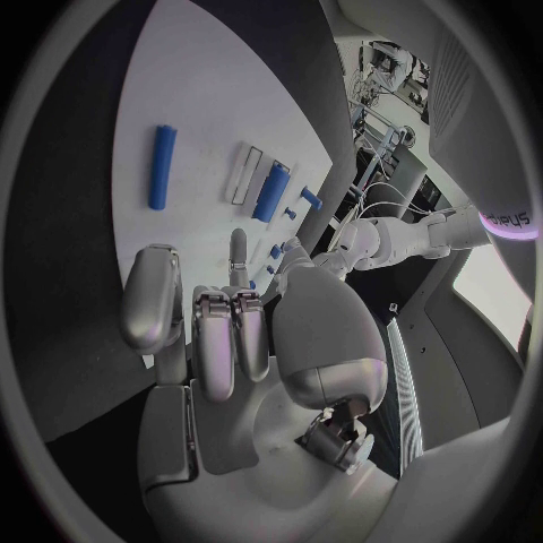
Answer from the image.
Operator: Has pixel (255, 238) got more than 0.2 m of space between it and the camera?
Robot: yep
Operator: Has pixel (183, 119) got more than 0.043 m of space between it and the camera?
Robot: yep
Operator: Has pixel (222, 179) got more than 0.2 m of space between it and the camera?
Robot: nope
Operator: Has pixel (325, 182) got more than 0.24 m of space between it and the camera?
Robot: yep
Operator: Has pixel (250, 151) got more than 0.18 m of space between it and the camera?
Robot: nope
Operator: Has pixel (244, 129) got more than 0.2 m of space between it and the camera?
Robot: nope
